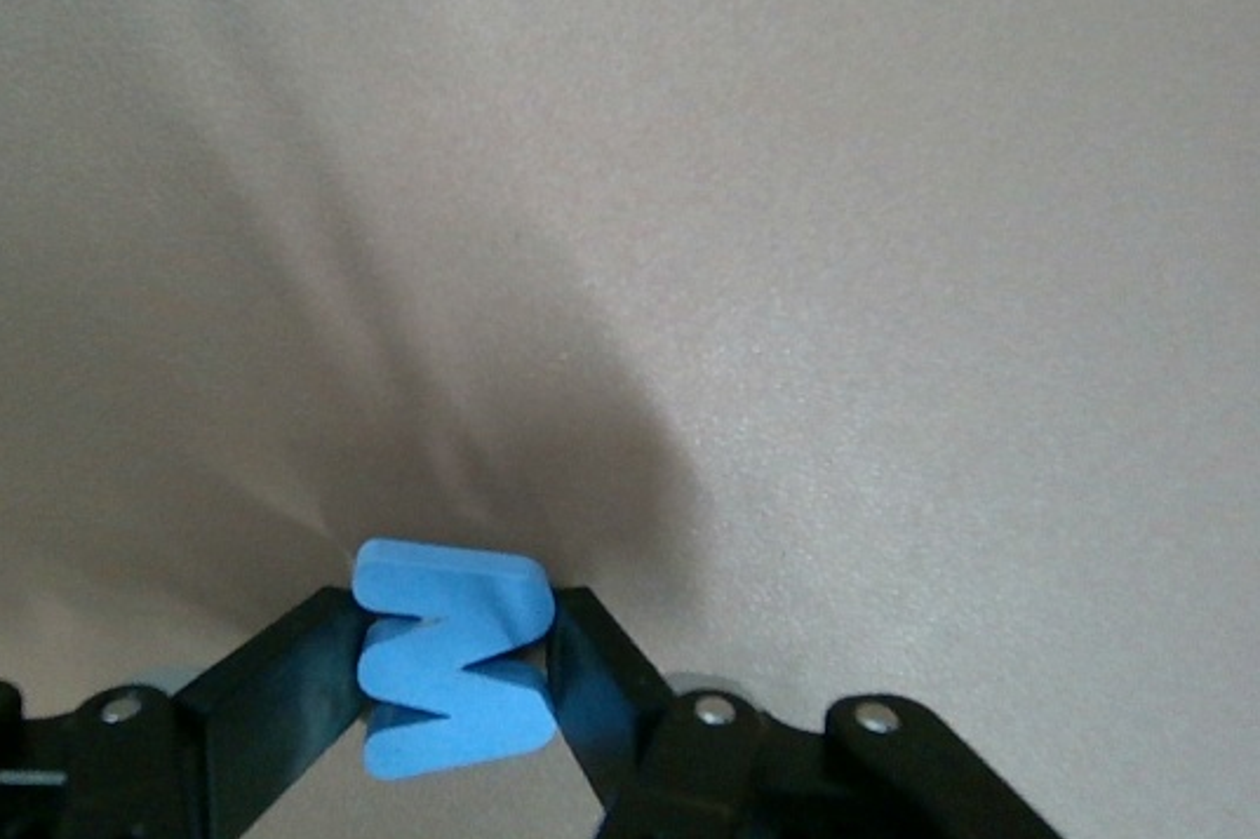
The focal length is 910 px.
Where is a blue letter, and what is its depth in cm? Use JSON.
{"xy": [452, 708], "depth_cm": 13.8}
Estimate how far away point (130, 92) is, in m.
0.14
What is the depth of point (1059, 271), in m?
0.15
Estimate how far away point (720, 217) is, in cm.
14.5
